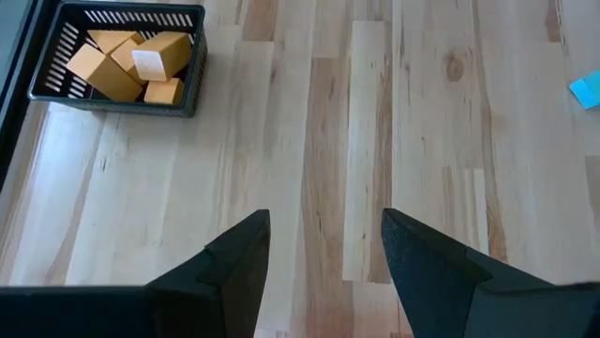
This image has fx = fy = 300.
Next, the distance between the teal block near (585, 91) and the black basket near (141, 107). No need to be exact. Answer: 43 centimeters.
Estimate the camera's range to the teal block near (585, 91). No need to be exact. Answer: 30 centimeters.
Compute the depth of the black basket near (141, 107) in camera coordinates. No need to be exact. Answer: 28 centimeters.
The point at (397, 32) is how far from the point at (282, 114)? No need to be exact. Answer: 16 centimeters.
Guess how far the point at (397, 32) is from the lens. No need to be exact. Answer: 34 centimeters.
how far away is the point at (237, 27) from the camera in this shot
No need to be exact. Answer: 35 centimeters.
